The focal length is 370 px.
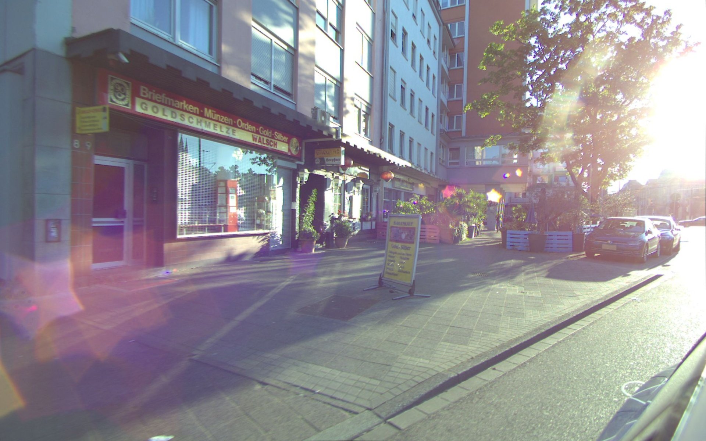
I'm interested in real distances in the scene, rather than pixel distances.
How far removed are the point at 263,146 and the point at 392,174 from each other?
8.44 meters

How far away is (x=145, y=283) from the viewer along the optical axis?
6.55 m

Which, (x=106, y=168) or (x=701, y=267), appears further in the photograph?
(x=701, y=267)

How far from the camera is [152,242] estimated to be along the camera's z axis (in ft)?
25.1

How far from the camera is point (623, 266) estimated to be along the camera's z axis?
1012 centimetres

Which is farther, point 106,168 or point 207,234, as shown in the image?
point 207,234

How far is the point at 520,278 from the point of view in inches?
334

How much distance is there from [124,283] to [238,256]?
3222mm

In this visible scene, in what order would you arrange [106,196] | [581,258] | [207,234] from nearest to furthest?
[106,196]
[207,234]
[581,258]

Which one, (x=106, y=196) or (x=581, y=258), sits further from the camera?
(x=581, y=258)

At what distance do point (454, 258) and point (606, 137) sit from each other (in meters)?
14.0

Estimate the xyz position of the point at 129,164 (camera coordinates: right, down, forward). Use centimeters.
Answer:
(-446, -102, 746)

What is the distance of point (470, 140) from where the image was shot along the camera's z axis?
108 feet

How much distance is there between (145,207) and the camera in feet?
25.5

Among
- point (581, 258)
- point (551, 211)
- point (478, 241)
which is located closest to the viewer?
point (581, 258)

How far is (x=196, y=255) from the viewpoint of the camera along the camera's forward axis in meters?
8.24

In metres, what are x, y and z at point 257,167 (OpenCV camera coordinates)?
(-2.71, -1.39, 10.88)

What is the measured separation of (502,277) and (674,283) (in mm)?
3671

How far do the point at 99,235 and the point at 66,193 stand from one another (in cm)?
138

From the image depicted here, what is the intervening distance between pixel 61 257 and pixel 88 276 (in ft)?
1.70

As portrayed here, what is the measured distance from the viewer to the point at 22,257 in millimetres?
5775

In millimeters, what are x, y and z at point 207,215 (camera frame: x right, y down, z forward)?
(-3506, -12, 9107)

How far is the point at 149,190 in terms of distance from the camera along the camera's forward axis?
773 cm
